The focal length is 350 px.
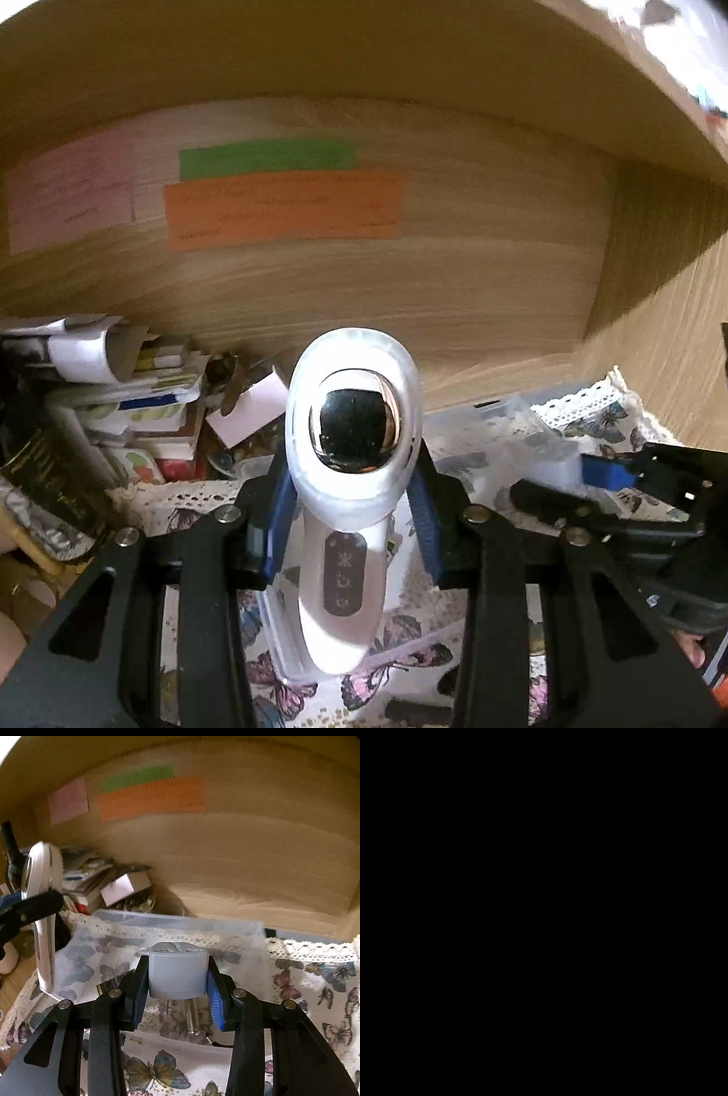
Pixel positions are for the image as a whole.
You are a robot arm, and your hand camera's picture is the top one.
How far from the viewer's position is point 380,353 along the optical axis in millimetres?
102

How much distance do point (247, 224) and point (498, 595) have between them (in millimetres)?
290

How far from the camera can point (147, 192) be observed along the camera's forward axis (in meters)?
0.215

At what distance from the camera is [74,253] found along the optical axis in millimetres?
213

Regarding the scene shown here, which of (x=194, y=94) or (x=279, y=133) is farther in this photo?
(x=279, y=133)

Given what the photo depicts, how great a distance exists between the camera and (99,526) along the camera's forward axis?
0.163 meters

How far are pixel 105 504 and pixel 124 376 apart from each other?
0.324 ft

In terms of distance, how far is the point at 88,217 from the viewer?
0.666 ft

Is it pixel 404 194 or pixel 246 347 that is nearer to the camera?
pixel 404 194

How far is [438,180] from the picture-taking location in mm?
282

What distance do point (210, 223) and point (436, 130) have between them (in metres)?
0.215

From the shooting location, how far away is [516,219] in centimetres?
32.3

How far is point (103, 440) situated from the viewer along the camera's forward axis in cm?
18.1

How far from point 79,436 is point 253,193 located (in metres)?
0.227

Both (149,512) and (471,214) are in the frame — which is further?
(471,214)

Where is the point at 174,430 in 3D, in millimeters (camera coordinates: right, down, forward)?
(-123, 44, 198)

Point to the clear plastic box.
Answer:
[471,426]

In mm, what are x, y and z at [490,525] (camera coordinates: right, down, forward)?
(31, 39, 72)
